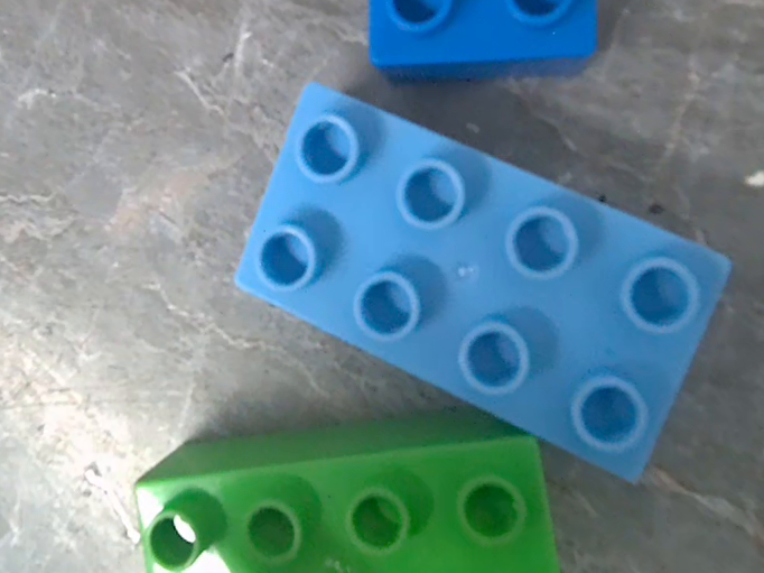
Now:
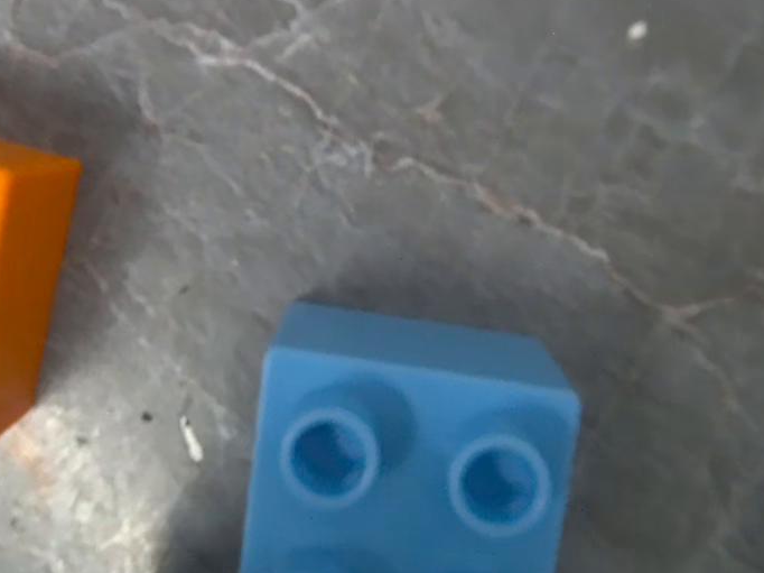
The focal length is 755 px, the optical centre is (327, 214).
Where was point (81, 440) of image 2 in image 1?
out of view
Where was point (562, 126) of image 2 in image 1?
out of view
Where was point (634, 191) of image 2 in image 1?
out of view
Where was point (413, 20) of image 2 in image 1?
out of view
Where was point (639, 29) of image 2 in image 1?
out of view
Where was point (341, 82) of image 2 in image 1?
out of view
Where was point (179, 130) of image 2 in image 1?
out of view
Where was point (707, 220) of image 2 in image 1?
out of view
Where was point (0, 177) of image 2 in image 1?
out of view
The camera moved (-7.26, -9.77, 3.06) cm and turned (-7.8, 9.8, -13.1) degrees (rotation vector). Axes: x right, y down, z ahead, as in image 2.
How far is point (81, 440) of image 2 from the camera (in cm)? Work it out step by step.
In image 1: out of view, so can't triangulate
Estimated depth: about 9.8 cm
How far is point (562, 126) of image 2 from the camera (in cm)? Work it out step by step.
In image 1: out of view, so can't triangulate
Estimated depth: about 8.9 cm
